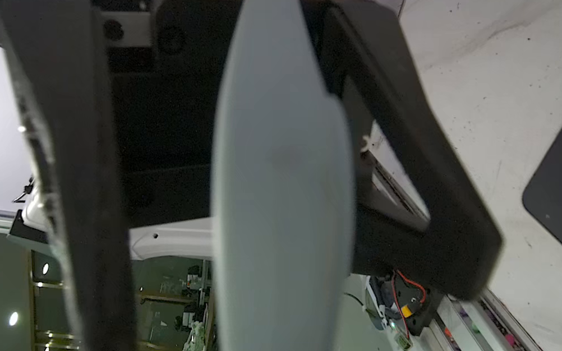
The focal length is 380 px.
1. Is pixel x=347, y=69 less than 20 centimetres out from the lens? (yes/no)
yes
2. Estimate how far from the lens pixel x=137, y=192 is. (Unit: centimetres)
11.9 centimetres
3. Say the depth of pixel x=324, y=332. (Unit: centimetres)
5.8 centimetres
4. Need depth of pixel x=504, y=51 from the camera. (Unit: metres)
0.363 metres
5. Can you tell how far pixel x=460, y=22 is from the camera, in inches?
17.2 inches
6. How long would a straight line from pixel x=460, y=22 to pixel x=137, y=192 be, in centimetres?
43.7 centimetres
